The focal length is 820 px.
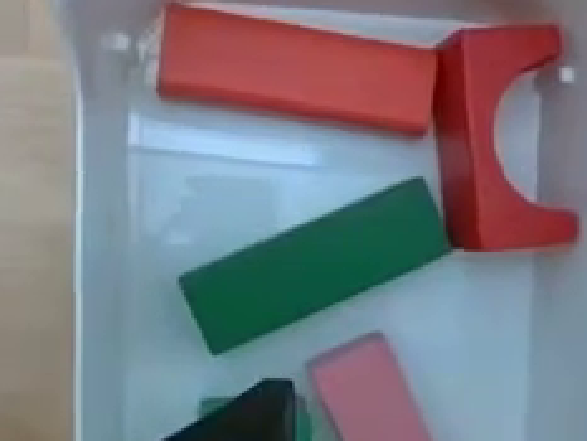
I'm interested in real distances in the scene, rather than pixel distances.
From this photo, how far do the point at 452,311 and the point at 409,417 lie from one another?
1.46 inches

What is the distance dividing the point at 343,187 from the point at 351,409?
6.6 cm

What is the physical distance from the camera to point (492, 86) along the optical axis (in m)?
0.22

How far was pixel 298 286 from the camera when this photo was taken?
0.23 metres

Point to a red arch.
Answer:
(497, 139)

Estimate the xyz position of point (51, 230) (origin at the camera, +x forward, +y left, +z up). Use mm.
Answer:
(241, 68, -3)

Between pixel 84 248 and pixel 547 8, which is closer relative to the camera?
pixel 84 248

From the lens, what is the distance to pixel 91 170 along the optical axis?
0.644ft

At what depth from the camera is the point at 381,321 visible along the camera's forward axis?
0.25 meters

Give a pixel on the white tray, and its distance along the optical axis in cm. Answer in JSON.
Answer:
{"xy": [84, 187], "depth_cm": 18.8}

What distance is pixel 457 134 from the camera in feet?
0.74

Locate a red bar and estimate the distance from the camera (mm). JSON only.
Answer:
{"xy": [296, 69], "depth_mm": 230}

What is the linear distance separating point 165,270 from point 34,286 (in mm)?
37

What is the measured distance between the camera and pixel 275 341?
9.62 inches

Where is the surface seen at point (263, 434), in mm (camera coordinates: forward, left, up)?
(85, 3, -22)

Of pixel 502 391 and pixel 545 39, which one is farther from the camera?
pixel 502 391

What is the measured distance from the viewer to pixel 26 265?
9.45 inches

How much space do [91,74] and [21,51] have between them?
0.06 meters

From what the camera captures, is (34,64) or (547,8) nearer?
(547,8)

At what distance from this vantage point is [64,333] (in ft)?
0.79
